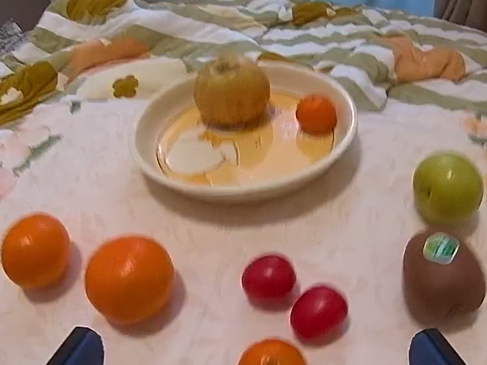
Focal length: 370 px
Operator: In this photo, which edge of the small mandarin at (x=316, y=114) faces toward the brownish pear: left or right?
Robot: left
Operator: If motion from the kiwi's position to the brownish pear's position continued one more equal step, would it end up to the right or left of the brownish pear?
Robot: left
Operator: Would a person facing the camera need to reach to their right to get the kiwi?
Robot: no
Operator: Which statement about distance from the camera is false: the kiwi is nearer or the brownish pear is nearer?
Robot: the brownish pear is nearer
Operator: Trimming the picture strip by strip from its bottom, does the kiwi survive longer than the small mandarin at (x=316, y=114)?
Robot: no
